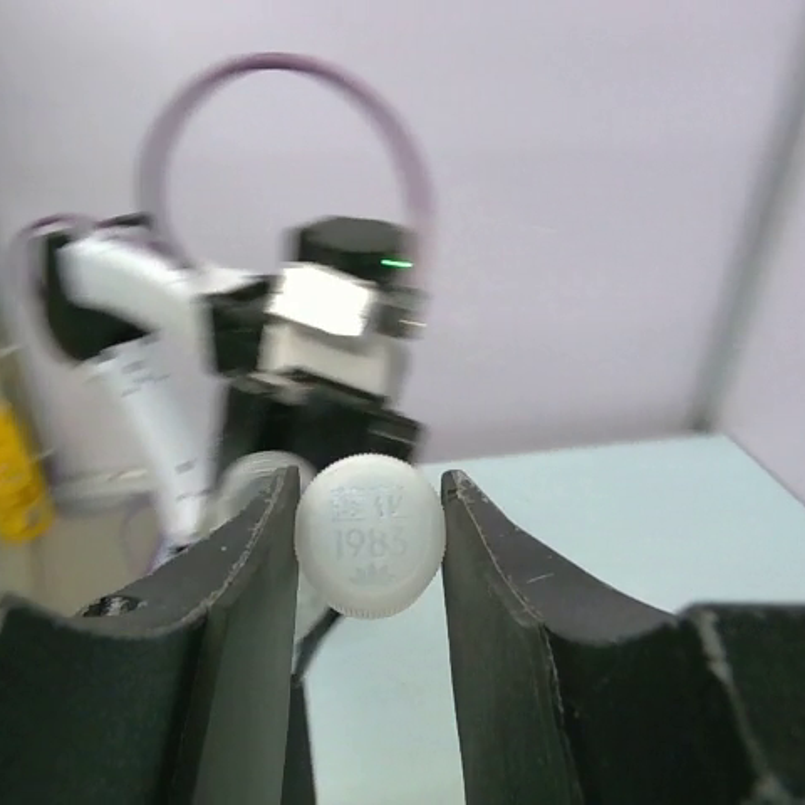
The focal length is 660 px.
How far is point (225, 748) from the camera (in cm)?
7.2
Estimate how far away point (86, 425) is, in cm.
90.4
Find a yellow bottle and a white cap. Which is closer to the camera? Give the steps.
Yellow bottle: at (7, 473), depth ≈ 77.7 cm
White cap: at (368, 515), depth ≈ 13.6 cm
Compare the depths: 13.6 < 77.7
Closer: white cap
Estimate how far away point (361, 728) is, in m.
0.62
